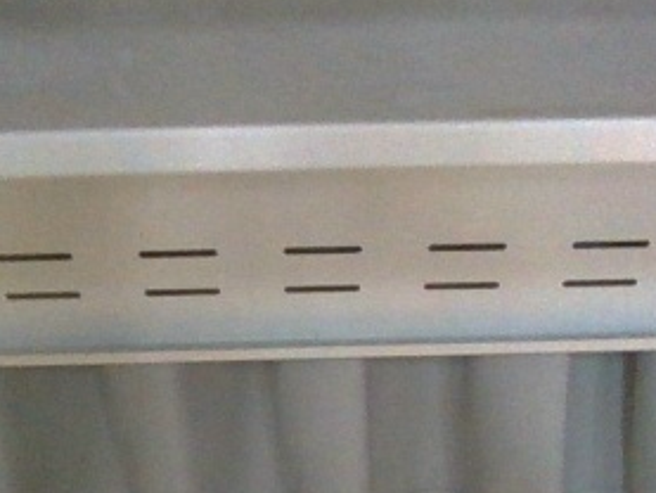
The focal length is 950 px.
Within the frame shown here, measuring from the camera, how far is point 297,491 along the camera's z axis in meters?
0.74

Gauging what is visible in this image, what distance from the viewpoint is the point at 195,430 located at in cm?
70.1

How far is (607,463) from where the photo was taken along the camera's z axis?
0.77m

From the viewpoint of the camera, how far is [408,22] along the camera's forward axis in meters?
0.54

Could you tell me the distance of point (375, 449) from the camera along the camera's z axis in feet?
2.44

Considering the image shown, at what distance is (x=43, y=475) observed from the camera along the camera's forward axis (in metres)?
0.71

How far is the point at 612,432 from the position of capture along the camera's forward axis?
29.92 inches

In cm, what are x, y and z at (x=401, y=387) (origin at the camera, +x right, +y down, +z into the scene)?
(5.7, 11.0, 73.6)

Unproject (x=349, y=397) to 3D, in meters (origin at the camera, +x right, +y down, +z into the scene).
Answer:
(0.016, 0.113, 0.704)

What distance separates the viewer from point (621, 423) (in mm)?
756

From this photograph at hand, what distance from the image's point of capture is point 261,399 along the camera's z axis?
725 mm

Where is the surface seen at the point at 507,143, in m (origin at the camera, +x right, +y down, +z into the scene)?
(0.083, -0.047, 0.458)
